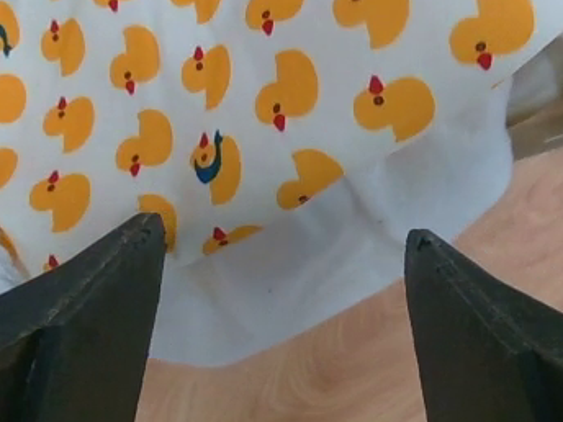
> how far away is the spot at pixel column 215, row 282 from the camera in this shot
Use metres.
0.171 metres
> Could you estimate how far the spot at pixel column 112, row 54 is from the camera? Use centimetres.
15.6 centimetres
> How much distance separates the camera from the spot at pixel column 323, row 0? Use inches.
5.1 inches
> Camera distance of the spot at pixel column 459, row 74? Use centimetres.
12.2 centimetres
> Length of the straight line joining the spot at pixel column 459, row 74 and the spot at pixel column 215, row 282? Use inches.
3.3 inches
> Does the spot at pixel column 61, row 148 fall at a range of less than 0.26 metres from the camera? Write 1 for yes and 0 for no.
1
